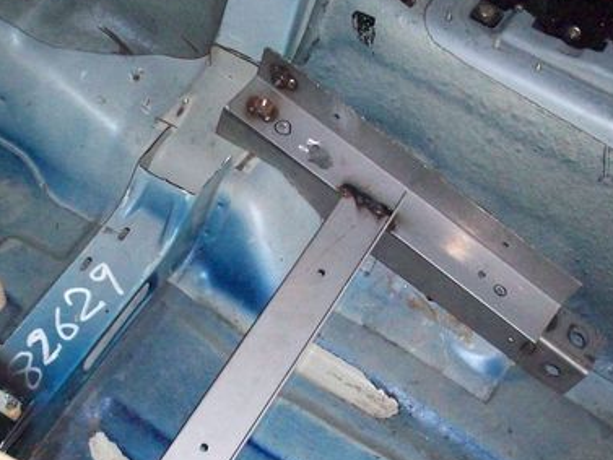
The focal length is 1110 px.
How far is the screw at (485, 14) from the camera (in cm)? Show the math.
Edge pixels: (474, 6), (499, 23)
Real size ≈ 3.2 cm
Size in pixels = √((499 - 474)² + (23 - 6)²) = 30 px
Depth = focal length × real size / size in pixels = 1110 × 3.2 / 30 = 118.4 cm
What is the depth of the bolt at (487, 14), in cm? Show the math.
Edge pixels: (474, 6), (499, 23)
Real size ≈ 3.2 cm
Size in pixels = √((499 - 474)² + (23 - 6)²) = 30 px
Depth = focal length × real size / size in pixels = 1110 × 3.2 / 30 = 118.4 cm
